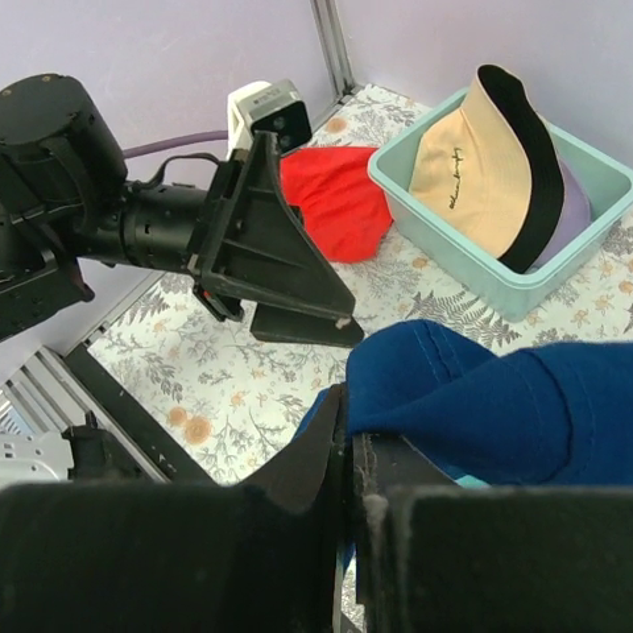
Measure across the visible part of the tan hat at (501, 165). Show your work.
Real span ≈ 21.0 cm
Opposite edges: (441, 119), (561, 211)
Apparent span = √((561 − 441)² + (211 − 119)²) = 151 px
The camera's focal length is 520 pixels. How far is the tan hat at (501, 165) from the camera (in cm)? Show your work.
Depth = focal length × real span / apparent span = 520 × 21.0 / 151 = 72.3 cm
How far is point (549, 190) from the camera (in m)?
0.699
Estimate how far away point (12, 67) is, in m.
0.606
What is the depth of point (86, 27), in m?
0.643
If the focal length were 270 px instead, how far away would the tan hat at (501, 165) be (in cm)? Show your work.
Depth = focal length × real span / apparent span = 270 × 21.0 / 151 = 37.5 cm
